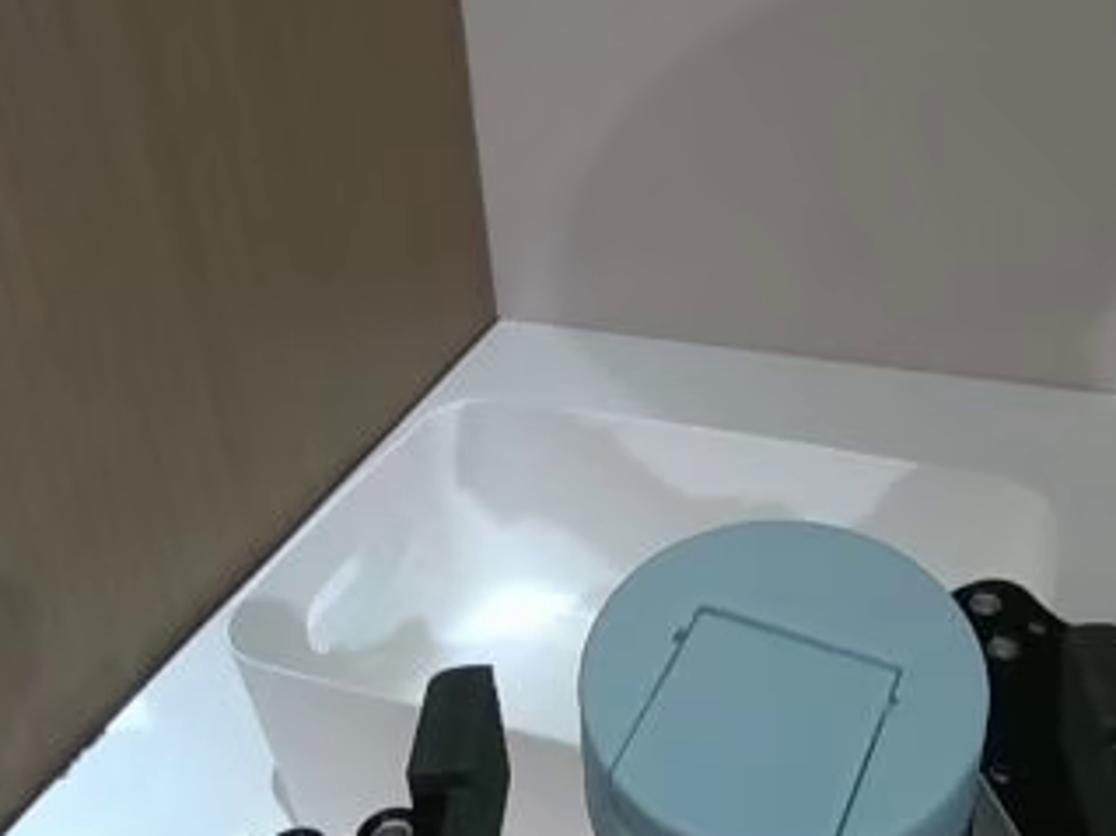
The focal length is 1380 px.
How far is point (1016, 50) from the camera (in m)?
0.81
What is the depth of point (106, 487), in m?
0.63
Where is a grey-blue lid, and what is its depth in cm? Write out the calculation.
Position in the image: (778, 676)
Edges: (582, 738), (981, 738)
Size in pixels = 981 - 582 = 399 px
Actual size ≈ 4.7 cm
Depth = focal length × actual size / size in pixels = 1380 × 4.7 / 399 = 16.3 cm
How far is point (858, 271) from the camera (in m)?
0.90
